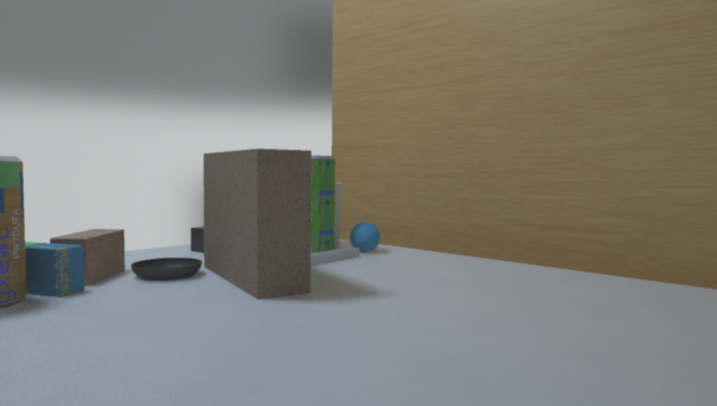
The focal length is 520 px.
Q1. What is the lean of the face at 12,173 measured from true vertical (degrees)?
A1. about 0 degrees

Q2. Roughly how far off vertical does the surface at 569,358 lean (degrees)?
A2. about 90 degrees

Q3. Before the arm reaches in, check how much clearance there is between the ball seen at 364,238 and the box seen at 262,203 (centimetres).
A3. about 15 cm

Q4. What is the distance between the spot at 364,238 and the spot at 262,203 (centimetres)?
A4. about 27 cm

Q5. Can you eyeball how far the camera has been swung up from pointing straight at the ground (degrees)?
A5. about 87 degrees

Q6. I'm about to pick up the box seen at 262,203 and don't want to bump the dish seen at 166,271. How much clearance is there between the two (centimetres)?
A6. about 1 cm

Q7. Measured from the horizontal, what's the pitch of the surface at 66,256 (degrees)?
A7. about 90 degrees

